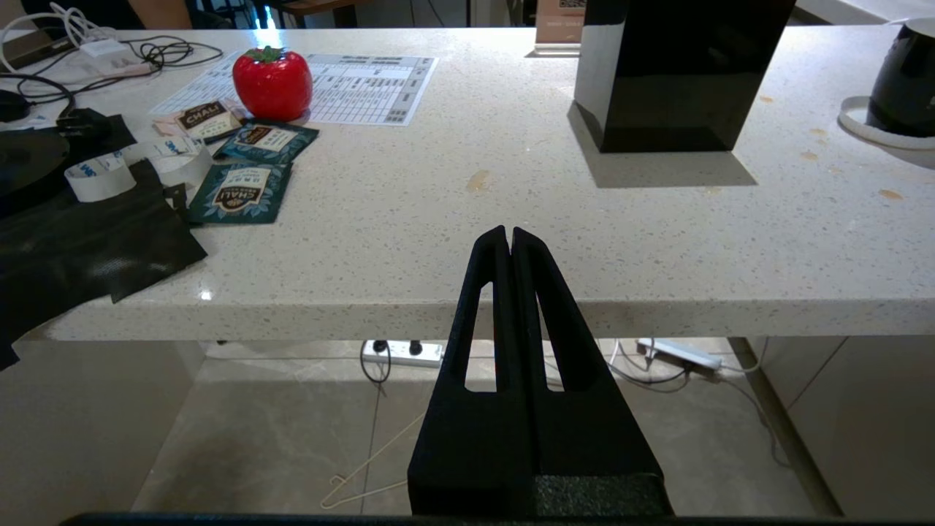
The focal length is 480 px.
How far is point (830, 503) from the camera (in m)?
1.055
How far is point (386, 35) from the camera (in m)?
0.749
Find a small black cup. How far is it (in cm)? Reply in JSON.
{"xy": [901, 112], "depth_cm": 45.3}
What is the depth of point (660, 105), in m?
0.430
